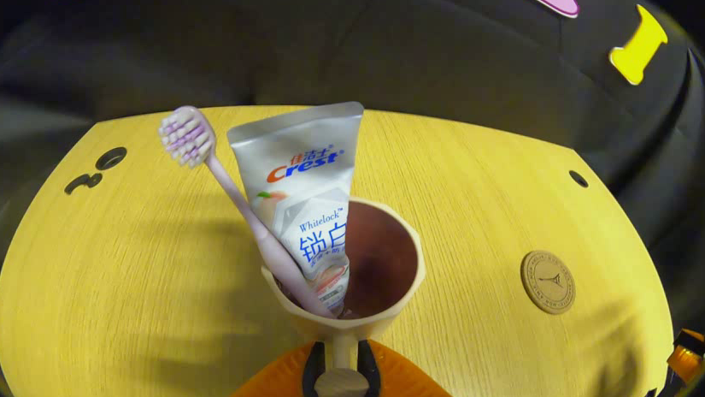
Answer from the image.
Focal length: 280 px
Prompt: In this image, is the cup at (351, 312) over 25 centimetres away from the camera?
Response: No.

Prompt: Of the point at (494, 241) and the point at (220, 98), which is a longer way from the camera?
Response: The point at (220, 98).

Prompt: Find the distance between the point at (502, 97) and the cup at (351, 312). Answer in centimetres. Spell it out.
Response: Forty-three centimetres.

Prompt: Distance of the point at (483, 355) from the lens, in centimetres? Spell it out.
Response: Eighteen centimetres.

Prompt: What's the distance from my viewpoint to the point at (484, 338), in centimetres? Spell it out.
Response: Nineteen centimetres.

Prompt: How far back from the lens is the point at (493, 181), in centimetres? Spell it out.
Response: Thirty-five centimetres.

